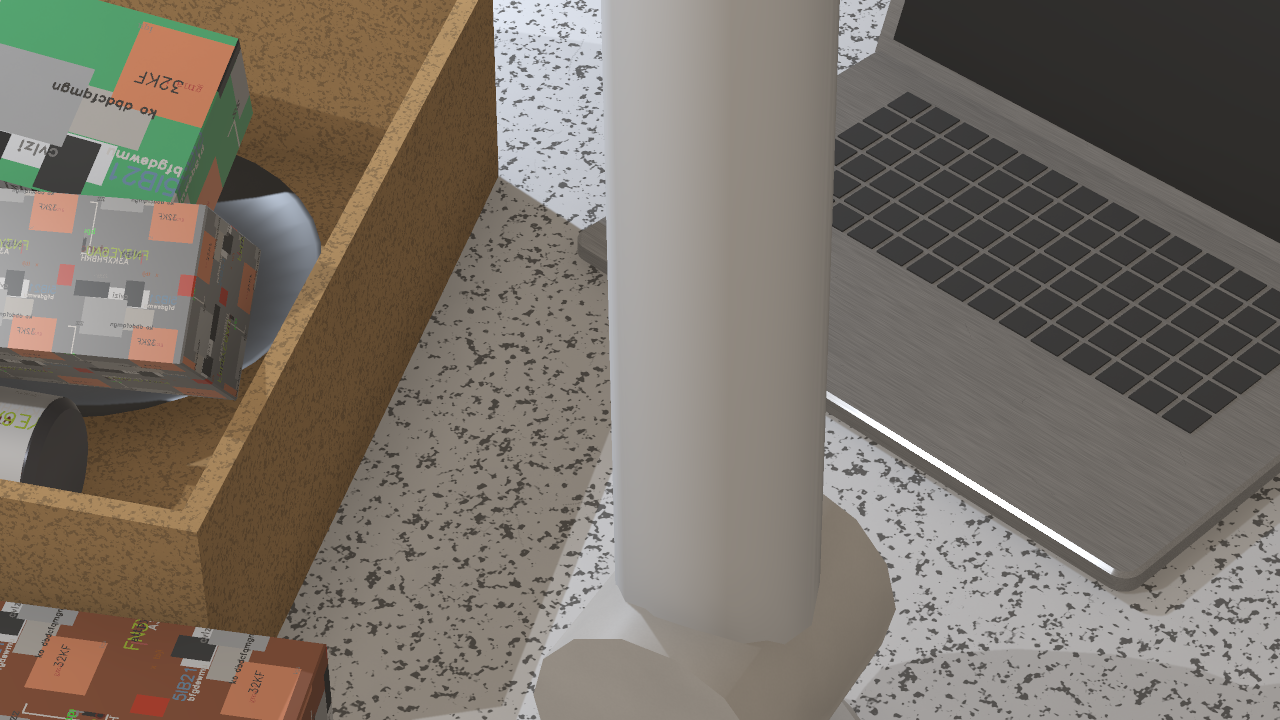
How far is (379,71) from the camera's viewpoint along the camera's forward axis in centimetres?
150.3

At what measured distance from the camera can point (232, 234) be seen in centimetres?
126.5

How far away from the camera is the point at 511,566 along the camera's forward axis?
132.3 cm

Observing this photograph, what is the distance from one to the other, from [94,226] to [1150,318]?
1.640ft

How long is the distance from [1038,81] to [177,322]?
513mm

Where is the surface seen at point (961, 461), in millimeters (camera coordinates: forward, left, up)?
(1358, -143, -45)

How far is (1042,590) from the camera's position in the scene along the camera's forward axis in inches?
51.67

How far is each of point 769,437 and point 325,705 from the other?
255 millimetres

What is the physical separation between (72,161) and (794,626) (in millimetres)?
393

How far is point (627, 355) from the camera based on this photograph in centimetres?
103.3

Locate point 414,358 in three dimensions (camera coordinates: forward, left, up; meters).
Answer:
(1.429, 0.105, 0.001)

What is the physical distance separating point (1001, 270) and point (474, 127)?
26.2 cm

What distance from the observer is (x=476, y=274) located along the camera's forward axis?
147.7cm

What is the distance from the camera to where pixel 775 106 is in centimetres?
95.2

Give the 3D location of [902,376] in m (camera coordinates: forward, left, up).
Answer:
(1.402, -0.120, -0.008)

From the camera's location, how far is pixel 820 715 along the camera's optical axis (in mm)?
1125

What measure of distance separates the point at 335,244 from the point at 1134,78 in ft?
1.421

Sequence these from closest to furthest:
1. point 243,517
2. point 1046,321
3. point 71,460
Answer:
1. point 243,517
2. point 71,460
3. point 1046,321

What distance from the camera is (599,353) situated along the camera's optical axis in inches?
56.39

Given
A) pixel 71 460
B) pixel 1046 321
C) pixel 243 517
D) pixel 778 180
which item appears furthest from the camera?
pixel 1046 321

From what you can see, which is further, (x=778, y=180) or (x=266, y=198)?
(x=266, y=198)

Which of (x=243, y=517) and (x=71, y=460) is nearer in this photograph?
(x=243, y=517)

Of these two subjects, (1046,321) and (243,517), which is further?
(1046,321)
